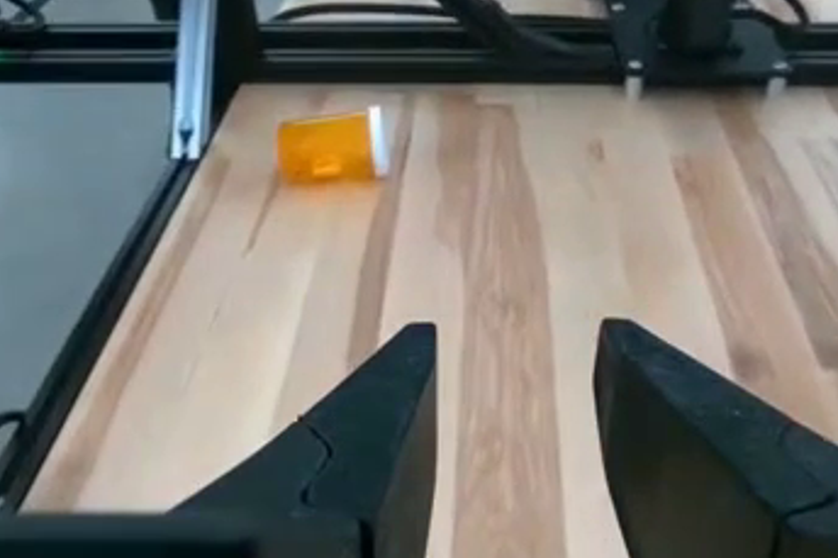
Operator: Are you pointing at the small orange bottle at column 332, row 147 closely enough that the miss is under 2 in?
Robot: No.
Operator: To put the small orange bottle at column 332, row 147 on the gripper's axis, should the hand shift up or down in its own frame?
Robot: Down.
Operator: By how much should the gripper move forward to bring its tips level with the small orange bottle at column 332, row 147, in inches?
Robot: 15.6 in.
